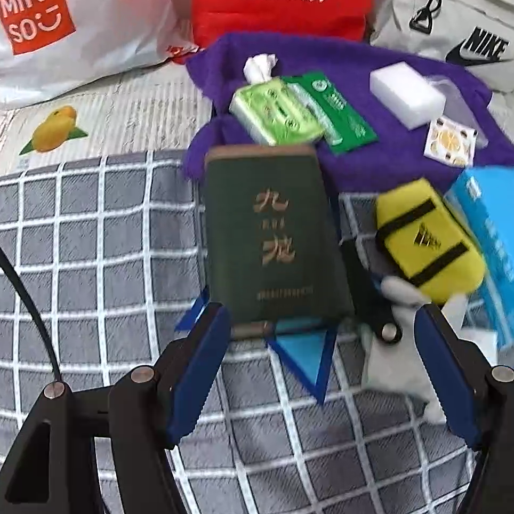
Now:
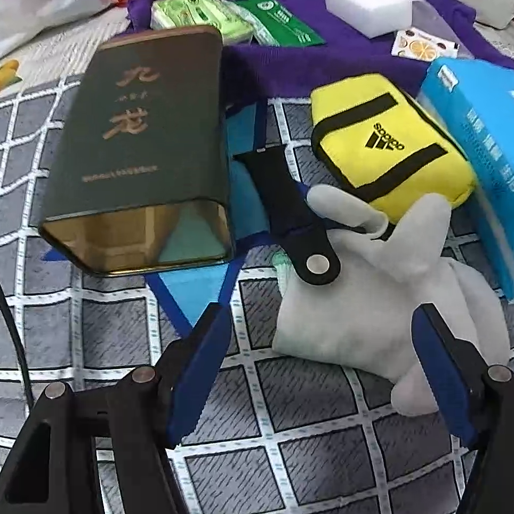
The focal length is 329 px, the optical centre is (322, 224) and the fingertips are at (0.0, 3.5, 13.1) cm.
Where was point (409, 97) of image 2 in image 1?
[444, 199]
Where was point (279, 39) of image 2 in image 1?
[339, 130]
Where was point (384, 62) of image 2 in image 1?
[427, 169]
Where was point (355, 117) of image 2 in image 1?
[407, 219]
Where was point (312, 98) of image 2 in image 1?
[377, 203]
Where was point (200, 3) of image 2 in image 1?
[278, 97]
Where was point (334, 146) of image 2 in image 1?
[393, 243]
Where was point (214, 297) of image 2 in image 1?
[319, 354]
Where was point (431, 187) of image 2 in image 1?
[458, 278]
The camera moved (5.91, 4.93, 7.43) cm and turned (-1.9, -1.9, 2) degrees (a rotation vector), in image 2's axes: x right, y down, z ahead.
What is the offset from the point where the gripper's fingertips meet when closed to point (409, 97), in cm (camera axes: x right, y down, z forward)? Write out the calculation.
Same point in image 1: (444, 199)
Lens distortion: too large to triangulate
Depth by eye: about 19.9 cm
Right of the camera: about 5.7 cm
Down from the camera: about -8.4 cm
Offset = (right, down, depth) - fingertips = (5.7, -8.4, 19.9) - (0.0, 3.5, 13.1) = (5.7, -11.9, 6.8) cm
If I closed now, would that point be between the fingertips? no
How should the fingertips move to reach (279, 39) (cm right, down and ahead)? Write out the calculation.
Same point in image 1: (339, 130)
Lens distortion: too large to triangulate
Depth by eye: about 23.5 cm
Right of the camera: about -3.5 cm
Down from the camera: about -15.1 cm
Offset = (right, down, depth) - fingertips = (-3.5, -15.1, 23.5) - (0.0, 3.5, 13.1) = (-3.5, -18.6, 10.4) cm
If I closed now, would that point be between the fingertips? no
